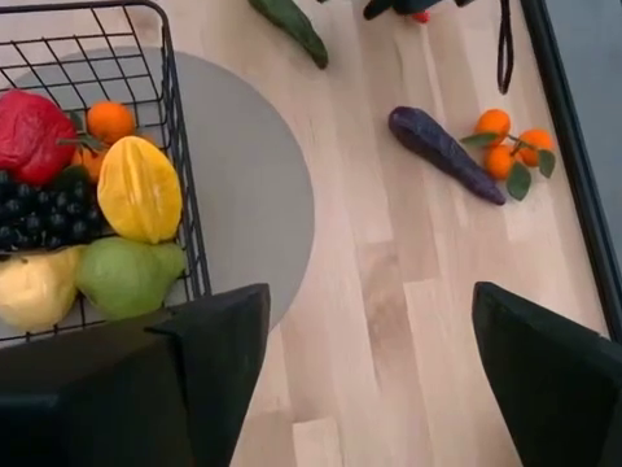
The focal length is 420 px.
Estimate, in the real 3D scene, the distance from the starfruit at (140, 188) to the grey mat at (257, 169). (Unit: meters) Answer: 0.135 metres
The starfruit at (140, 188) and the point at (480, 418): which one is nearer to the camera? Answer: the starfruit at (140, 188)
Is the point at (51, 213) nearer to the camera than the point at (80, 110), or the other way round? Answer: the point at (51, 213)
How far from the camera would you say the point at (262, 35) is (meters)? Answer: 0.505 metres
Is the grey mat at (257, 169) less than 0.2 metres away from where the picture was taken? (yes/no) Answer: no
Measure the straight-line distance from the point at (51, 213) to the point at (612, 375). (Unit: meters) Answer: 0.424 metres
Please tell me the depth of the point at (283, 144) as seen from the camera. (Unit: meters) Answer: 0.479 metres
